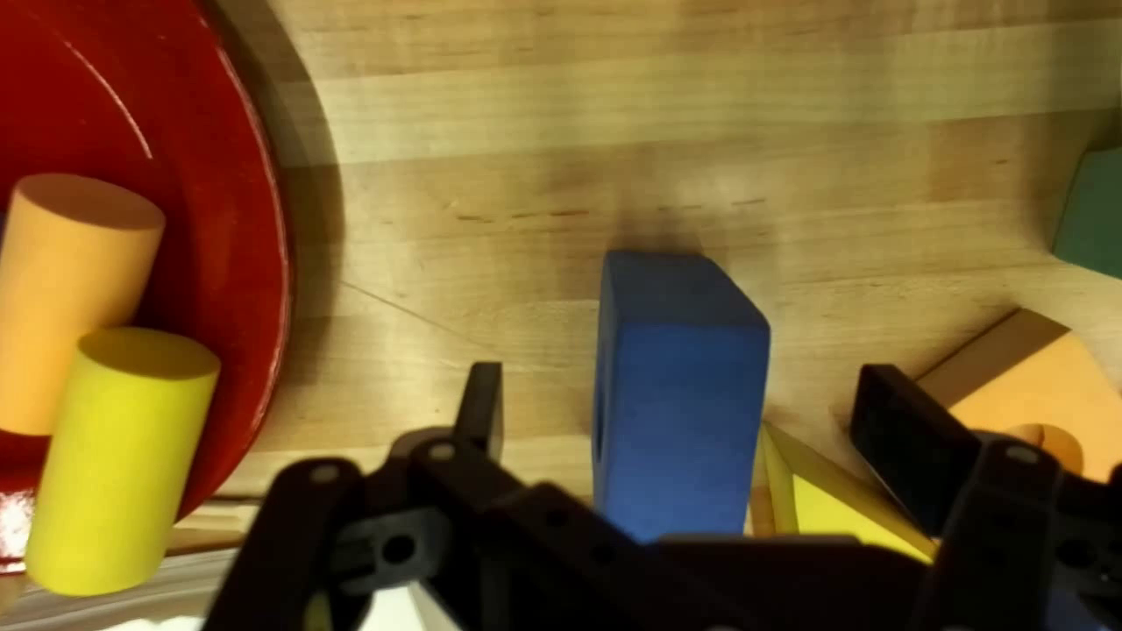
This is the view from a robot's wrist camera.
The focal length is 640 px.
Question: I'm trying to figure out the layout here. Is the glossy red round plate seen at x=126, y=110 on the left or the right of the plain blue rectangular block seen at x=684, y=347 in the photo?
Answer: left

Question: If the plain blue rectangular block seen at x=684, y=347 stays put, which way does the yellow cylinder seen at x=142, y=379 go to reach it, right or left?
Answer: right

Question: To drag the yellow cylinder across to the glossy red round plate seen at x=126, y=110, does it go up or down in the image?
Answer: up

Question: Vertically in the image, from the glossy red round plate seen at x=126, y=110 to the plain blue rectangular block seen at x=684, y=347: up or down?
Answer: down

